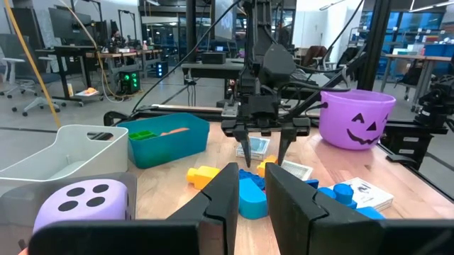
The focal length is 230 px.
1. Check whether the purple die sits less than 10 in away from the jaw tips. (Y/N)
Y.
